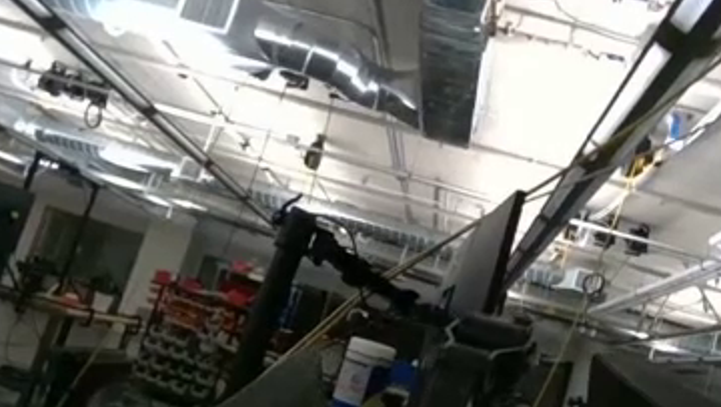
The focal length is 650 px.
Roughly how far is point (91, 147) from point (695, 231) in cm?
473.5

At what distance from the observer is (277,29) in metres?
3.561

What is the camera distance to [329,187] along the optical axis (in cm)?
558.1

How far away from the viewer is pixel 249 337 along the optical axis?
104.3 cm

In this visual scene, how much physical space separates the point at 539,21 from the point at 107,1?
229.8 cm

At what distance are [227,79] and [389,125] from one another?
3.828ft

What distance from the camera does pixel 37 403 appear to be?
146.73 inches

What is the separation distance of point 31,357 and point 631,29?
12.309 feet

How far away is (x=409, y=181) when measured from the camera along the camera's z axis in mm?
5268

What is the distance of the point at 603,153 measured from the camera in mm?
2649

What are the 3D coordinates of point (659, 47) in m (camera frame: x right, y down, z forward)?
(0.891, -0.463, 1.919)

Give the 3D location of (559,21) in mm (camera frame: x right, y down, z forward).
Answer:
(886, -802, 2902)

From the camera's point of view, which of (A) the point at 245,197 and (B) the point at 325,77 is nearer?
(B) the point at 325,77

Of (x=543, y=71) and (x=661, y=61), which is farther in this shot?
(x=543, y=71)

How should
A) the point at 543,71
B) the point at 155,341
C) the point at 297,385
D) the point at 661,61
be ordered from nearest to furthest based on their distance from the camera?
the point at 297,385
the point at 661,61
the point at 543,71
the point at 155,341

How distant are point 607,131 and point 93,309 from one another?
11.110 feet

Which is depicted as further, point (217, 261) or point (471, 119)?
point (217, 261)

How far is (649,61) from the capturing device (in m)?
2.002

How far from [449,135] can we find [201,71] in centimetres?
181.0

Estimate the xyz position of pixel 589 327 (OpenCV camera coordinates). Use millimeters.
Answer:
(1835, 989, 5007)

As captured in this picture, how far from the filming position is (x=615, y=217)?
4556 mm

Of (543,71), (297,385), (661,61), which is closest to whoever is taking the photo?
(297,385)

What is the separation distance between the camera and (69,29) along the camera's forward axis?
3.817m
